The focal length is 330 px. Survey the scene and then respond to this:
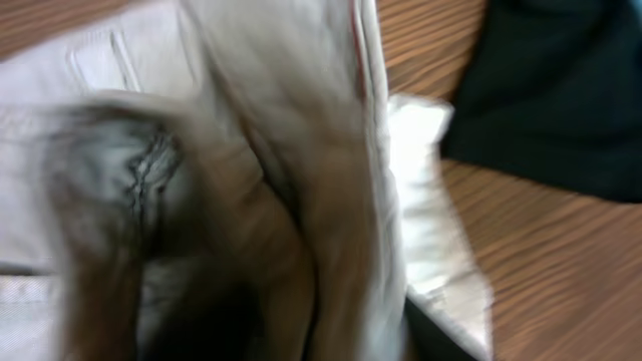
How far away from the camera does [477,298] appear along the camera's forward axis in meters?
0.19

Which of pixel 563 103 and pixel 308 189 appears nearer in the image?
pixel 308 189

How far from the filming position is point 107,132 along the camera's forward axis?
0.14 m

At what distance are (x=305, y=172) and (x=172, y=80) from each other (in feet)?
0.24

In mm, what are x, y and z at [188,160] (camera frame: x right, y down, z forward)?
(-60, -9, 146)

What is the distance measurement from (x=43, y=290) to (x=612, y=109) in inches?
12.88

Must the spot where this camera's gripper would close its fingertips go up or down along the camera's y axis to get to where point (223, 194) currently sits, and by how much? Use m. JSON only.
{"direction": "up", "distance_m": 0.028}

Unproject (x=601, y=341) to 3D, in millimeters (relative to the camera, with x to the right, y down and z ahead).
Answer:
(192, 110, 222)

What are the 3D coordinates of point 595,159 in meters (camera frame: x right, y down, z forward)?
(0.178, -0.014, 0.210)

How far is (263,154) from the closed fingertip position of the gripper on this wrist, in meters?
0.08

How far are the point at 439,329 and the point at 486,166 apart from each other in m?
0.15

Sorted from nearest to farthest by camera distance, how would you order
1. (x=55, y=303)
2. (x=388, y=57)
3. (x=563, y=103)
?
1. (x=55, y=303)
2. (x=388, y=57)
3. (x=563, y=103)

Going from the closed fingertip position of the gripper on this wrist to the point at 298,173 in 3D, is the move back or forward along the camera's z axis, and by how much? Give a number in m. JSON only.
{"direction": "forward", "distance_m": 0.050}

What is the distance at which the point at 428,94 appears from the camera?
0.18 metres

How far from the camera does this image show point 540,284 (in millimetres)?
208

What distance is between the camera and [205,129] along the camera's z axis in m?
0.14

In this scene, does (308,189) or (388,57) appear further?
(388,57)

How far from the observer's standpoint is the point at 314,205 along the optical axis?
0.14 m

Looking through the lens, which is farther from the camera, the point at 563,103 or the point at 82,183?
the point at 563,103

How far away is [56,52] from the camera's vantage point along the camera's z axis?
0.449 feet

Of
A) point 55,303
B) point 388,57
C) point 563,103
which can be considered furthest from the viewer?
point 563,103

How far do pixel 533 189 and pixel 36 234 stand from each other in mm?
261

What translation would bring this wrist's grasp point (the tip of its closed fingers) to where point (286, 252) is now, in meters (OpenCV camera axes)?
(-0.014, -0.004, 0.044)

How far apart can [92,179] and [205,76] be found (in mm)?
66

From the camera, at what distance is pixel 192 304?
14.9 cm

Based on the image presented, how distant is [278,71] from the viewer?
0.14 m

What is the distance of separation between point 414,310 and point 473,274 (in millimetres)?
141
